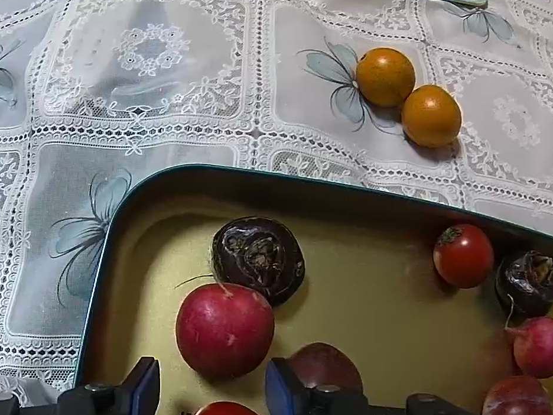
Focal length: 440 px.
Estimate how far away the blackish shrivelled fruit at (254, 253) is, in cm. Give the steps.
Real size ≈ 4.5 cm
Edge pixels: (215, 235), (303, 277)
Size in pixels = sqrt((303 - 215)^2 + (277 - 235)^2) = 98 px
Distance from the camera = focal length * real size / size in pixels = 440 * 4.5 / 98 = 20.2 cm
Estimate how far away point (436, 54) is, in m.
0.28
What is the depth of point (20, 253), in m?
0.23
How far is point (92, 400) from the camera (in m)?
0.10
